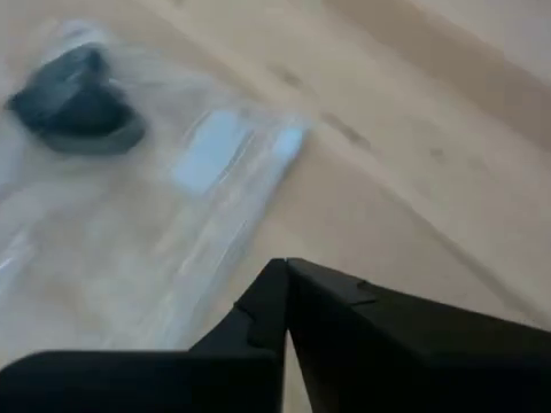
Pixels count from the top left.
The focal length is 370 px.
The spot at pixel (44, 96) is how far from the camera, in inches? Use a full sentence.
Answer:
Along the camera's viewing axis, the spot at pixel (44, 96) is 7.0 in out.
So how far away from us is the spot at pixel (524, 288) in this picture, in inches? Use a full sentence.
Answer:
The spot at pixel (524, 288) appears at a camera distance of 6.0 in.
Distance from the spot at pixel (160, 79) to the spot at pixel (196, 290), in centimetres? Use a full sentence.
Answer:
The segment joining the spot at pixel (196, 290) and the spot at pixel (160, 79) has a length of 11.7 cm.
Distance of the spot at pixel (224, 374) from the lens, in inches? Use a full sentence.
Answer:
The distance from the camera to the spot at pixel (224, 374) is 1.4 in.
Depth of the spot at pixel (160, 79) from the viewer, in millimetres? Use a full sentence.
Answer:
The spot at pixel (160, 79) is at a depth of 200 mm.
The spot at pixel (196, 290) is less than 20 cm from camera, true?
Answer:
yep
